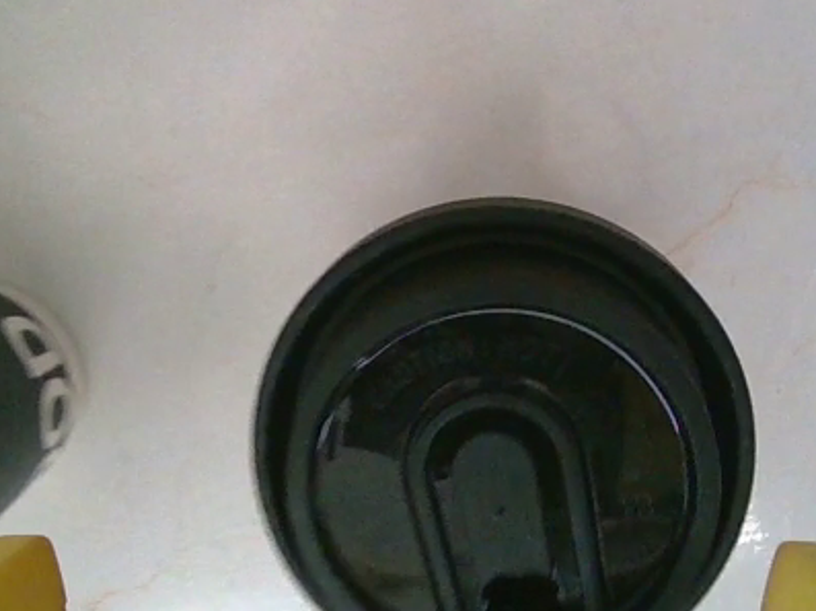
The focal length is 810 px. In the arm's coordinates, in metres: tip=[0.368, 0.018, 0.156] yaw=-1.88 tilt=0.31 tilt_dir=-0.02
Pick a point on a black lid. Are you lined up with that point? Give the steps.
Black lid: pixel (504, 445)
Where the gripper would land: (433, 463)
Offset right in the image ≈ 0.011 m
Offset up in the image ≈ 0.004 m
Image right, in the arm's axes = (cos(yaw), sin(yaw)) = (cos(-1.88), sin(-1.88)) = (-0.304, -0.953)
Image up, in the arm's axes = (-sin(yaw), cos(yaw)) = (0.953, -0.304)
Move = offset right * image right + offset up * image up = 0.011 * (-0.304, -0.953) + 0.004 * (0.953, -0.304) = (0.000, -0.012) m
Target = tip + move = (0.368, 0.018) + (0.000, -0.012) = (0.368, 0.006) m
Distance to move = sqrt(0.000^2 + (-0.012)^2) = 0.012 m
Lined up (within 0.02 m)? 0.012 < 0.02, so yes
